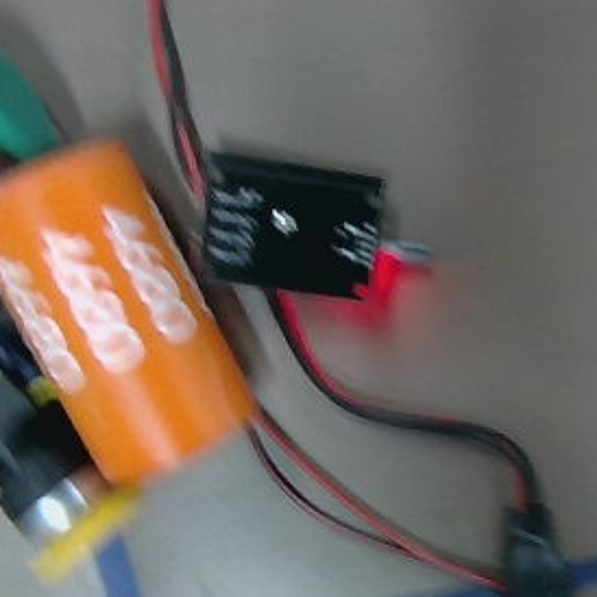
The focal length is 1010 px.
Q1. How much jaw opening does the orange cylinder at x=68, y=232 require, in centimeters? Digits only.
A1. 4

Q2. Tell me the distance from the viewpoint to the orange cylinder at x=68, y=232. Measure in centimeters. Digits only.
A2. 25

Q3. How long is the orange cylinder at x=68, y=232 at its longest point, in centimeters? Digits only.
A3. 8

